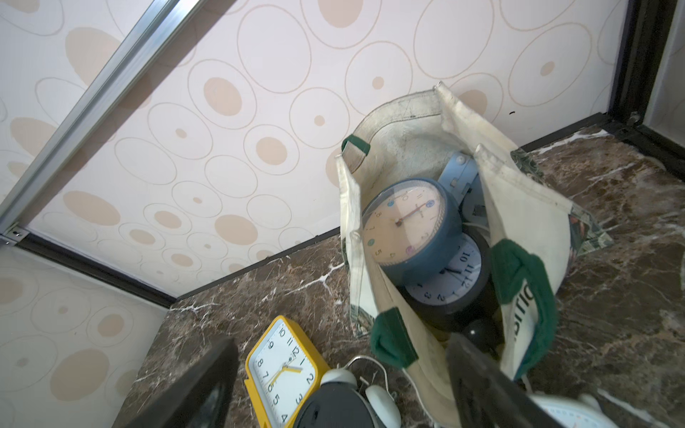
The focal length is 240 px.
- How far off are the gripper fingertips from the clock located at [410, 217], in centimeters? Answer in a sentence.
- It's 20.4 cm.
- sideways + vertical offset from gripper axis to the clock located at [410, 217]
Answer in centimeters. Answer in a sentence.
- It's 7.8 cm right and 4.1 cm down.
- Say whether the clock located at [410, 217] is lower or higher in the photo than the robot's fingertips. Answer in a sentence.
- In the photo, the clock located at [410, 217] appears higher than the robot's fingertips.
